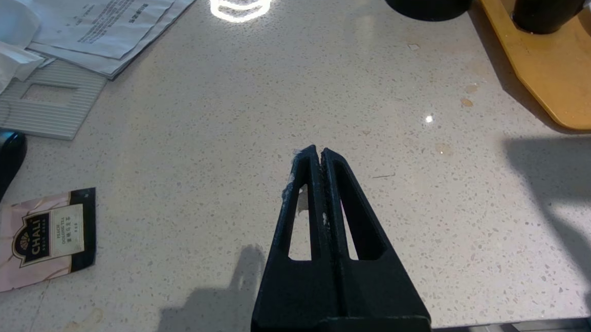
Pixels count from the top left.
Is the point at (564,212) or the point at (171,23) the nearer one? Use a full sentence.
Of the point at (564,212) and the point at (171,23), the one in front from the camera's view is the point at (564,212).
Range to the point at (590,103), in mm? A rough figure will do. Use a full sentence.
Relative to the camera, the point at (590,103) sits at a depth of 412 millimeters.
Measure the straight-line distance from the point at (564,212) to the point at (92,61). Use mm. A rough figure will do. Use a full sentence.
From the point at (564,212) to the point at (92,61) it is 595 millimeters.
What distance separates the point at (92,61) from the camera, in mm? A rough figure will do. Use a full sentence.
Seen from the camera, the point at (92,61) lies at a depth of 451 millimeters.
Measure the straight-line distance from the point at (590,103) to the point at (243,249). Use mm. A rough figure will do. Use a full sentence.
The point at (590,103) and the point at (243,249) are 449 millimeters apart.
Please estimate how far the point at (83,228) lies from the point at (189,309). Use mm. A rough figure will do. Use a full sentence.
The segment joining the point at (83,228) and the point at (189,309) has a length of 144 millimeters.
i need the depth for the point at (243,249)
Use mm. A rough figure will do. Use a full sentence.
Seen from the camera, the point at (243,249) lies at a depth of 319 millimeters.
